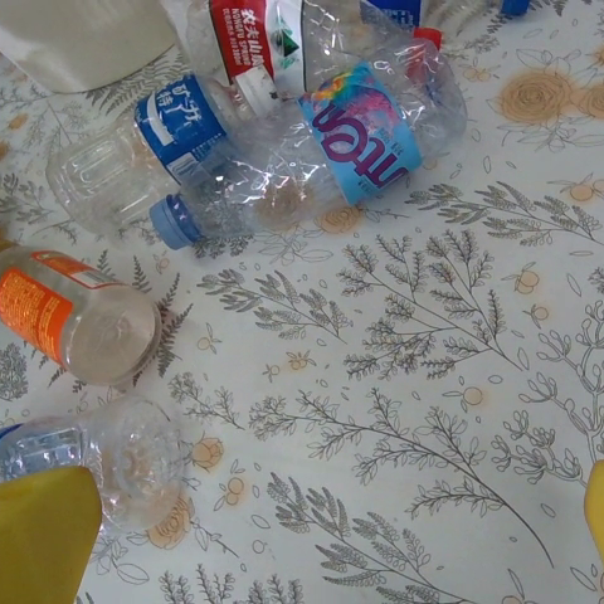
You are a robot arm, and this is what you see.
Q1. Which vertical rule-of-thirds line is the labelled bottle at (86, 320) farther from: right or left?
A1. right

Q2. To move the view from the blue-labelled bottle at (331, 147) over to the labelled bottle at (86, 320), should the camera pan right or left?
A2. left

